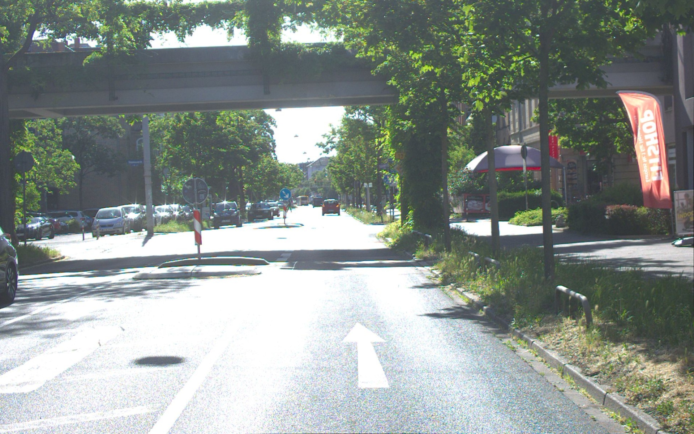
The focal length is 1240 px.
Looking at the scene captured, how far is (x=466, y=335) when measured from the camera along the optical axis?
13536mm

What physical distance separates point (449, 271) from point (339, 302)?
19.3ft

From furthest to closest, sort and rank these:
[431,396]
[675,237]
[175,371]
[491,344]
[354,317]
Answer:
1. [675,237]
2. [354,317]
3. [491,344]
4. [175,371]
5. [431,396]

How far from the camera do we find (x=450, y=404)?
9146mm

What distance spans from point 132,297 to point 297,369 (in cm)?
892

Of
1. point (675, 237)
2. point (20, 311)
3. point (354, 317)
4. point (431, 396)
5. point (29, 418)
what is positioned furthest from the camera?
point (675, 237)

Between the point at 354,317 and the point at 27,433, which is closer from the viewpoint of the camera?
the point at 27,433

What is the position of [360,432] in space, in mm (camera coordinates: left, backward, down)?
(-103, -8080, 1421)

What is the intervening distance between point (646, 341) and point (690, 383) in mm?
2323

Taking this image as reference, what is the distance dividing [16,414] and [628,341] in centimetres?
517

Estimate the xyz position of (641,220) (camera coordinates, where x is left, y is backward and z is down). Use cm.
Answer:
(-709, -2959, 18)

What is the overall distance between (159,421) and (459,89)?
62.7 ft

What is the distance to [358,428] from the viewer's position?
815cm

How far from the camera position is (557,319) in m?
13.1

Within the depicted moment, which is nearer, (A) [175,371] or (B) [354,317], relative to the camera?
(A) [175,371]

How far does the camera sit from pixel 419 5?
21.0 meters

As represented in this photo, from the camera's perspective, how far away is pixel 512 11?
46.6 ft

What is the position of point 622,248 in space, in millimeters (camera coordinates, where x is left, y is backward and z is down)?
(-5916, -26326, 754)

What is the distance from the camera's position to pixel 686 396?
8.08 metres

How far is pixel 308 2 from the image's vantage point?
3950 cm

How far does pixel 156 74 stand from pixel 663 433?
32.9 meters

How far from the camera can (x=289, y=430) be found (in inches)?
322

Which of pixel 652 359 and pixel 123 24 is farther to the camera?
pixel 123 24
